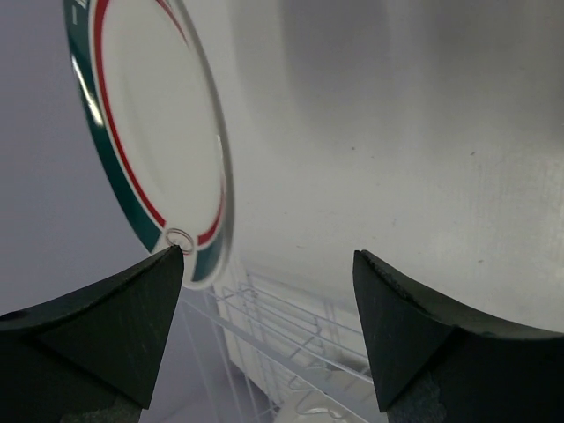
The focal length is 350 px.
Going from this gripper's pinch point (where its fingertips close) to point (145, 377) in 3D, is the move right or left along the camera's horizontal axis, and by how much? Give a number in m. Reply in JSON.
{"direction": "left", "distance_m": 0.037}

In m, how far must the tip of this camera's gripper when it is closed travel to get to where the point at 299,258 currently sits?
0.301

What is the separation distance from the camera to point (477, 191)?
24.2 centimetres

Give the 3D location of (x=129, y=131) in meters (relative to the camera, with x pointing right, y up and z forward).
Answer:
(-0.107, 0.058, 0.243)

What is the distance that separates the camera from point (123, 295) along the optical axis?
0.094 metres

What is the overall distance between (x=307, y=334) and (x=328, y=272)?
0.132 metres

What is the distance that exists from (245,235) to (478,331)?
494 mm

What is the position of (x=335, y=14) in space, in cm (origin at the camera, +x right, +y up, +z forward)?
(4.6, 16.8, 28.8)

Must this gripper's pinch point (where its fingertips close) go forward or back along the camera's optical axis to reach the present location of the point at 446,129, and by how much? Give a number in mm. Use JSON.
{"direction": "forward", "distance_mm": 96}

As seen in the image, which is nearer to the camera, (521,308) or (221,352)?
(521,308)

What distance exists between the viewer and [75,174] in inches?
21.65

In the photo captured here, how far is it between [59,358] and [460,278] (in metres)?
0.279

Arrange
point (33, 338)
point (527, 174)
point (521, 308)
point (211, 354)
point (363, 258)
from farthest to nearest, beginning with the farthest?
point (211, 354) → point (521, 308) → point (527, 174) → point (363, 258) → point (33, 338)

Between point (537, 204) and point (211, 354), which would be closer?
point (537, 204)

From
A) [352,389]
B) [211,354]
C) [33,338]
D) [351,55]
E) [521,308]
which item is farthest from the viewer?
[211,354]

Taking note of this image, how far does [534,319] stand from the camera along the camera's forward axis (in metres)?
0.238

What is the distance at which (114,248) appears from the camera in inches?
23.84

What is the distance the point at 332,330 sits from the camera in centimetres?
43.8

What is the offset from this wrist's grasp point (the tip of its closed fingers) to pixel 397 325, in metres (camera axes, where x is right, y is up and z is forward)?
(0.037, -0.012, -0.058)

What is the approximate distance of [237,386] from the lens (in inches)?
30.69

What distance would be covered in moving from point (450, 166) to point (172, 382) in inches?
27.77

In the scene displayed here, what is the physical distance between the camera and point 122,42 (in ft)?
0.683

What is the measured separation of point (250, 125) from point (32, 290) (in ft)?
1.433

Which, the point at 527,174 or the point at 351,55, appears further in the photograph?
the point at 351,55

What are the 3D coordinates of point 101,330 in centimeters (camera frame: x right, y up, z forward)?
(-4.4, -2.8, 8.3)

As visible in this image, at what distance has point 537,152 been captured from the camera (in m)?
0.206

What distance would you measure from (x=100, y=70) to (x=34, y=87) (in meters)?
0.366
